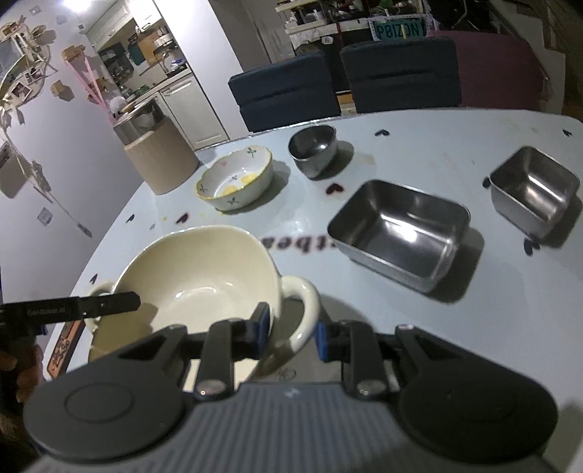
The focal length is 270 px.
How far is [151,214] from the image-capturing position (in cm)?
55.5

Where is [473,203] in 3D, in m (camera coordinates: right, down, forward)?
(0.237, -0.059, 0.291)

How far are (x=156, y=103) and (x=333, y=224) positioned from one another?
0.50 m

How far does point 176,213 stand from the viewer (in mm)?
514

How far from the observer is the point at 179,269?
0.21 meters

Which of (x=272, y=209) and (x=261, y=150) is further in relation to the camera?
(x=261, y=150)

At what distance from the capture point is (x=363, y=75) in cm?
71.7

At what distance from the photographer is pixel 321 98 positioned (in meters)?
0.83

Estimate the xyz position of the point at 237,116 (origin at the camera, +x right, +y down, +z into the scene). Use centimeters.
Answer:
(-46.6, -112.8, 206.0)

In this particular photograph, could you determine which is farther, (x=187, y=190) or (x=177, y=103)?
(x=177, y=103)

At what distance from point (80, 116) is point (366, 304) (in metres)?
1.22

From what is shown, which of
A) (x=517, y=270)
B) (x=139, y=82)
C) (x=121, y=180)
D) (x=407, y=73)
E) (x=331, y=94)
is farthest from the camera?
(x=139, y=82)

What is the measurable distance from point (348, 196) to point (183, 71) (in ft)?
7.31

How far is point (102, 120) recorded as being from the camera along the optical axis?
85.3cm

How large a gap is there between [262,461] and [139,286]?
212mm

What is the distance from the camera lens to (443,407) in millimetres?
45

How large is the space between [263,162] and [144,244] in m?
0.29

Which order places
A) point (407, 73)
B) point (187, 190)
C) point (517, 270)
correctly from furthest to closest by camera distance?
point (407, 73) → point (187, 190) → point (517, 270)

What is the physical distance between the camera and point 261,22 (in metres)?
1.70

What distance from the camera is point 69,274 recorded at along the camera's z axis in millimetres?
763

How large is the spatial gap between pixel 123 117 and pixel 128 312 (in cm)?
51.3

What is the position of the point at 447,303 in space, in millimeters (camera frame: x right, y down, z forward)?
(155, 55, 234)

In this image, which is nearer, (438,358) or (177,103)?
(438,358)
